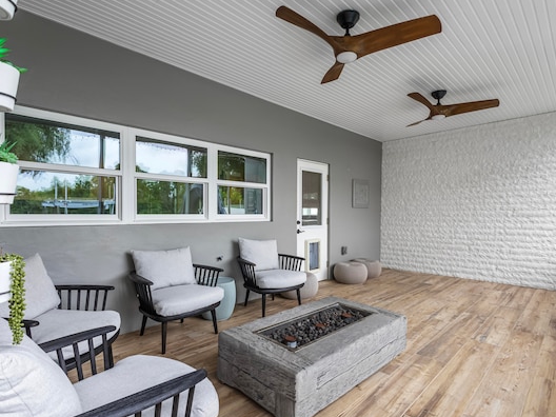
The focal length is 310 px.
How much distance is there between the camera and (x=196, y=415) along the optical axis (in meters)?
1.19

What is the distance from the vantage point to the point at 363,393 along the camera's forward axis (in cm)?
199

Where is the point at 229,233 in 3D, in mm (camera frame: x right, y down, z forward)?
(-613, 315, 3873)

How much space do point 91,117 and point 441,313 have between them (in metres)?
4.24

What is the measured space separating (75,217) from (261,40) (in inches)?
91.8

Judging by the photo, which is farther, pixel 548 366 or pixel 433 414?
pixel 548 366

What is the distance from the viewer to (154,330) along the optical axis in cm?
310

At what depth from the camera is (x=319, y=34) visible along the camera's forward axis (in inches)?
88.6

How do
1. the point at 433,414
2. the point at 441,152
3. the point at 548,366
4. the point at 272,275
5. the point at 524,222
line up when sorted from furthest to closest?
the point at 441,152 > the point at 524,222 > the point at 272,275 > the point at 548,366 > the point at 433,414

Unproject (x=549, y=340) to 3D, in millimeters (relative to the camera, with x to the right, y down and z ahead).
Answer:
(2550, 1242, 2775)

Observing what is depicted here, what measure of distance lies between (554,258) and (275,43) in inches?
204

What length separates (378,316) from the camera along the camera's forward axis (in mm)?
2433

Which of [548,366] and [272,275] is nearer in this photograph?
[548,366]

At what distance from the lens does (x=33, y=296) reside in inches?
82.0

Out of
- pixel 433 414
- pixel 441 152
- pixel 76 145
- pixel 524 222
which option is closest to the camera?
pixel 433 414

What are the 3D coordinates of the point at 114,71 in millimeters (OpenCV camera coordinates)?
(-1539, -1293, 2952)

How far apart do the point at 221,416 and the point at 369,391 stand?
970 mm

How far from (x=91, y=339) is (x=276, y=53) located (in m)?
2.83

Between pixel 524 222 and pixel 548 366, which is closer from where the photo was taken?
pixel 548 366

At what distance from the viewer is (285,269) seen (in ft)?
13.7

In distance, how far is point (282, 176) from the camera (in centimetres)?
451

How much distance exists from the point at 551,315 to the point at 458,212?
7.79 feet

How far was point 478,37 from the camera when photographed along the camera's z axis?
8.87 feet
